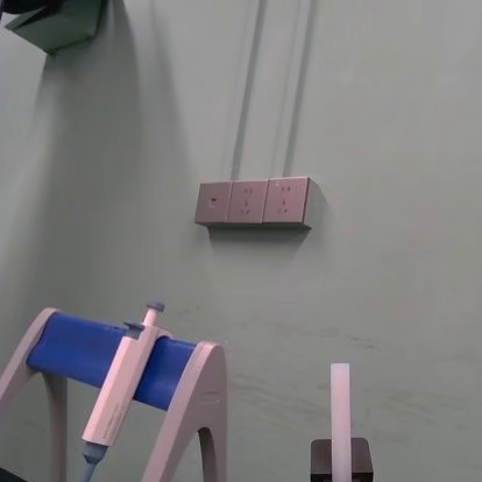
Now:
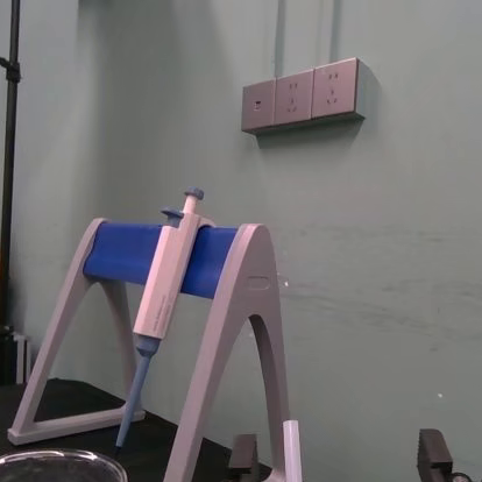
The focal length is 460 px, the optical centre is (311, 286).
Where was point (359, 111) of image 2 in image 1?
[306, 222]
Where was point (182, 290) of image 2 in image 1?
[134, 398]
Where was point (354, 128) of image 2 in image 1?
[301, 235]
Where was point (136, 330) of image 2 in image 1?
[86, 437]
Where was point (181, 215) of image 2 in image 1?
[141, 328]
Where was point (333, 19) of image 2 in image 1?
[289, 138]
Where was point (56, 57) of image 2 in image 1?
[10, 119]
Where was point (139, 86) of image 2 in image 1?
[95, 162]
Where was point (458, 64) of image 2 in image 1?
[394, 196]
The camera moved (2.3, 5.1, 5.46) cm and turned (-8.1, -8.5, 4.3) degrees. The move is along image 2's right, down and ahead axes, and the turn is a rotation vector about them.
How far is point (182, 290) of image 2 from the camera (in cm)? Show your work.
In image 1: (134, 398)
Lens distortion: small
Without the rotation = (134, 398) rotated by (8.1, 8.5, -4.3) degrees = (218, 337)
Shift in y = 337 - 290 = 47 px
Pixels from centre = 337 - 286 = 51 px
Depth = (focal length * move down - pixels from centre * move ahead) / shift = (460 * 5.1 - 51 * 5.46) / 47 = (2346 - 278.46) / 47 = 2067.54 / 47 = 44.0 cm
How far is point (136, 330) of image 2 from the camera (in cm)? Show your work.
In image 1: (86, 437)
Lens distortion: small
Without the rotation = (86, 437) rotated by (8.1, 8.5, -4.3) degrees = (180, 374)
Shift in x = 180 - 136 = 44 px
Pixels from centre = 180 - 311 = -131 px
Depth = (focal length * move right - pixels from centre * move ahead) / shift = (460 * 2.3 - (-131) * 5.46) / 44 = (1058 - (-715.26)) / 44 = 1773.26 / 44 = 40.3 cm
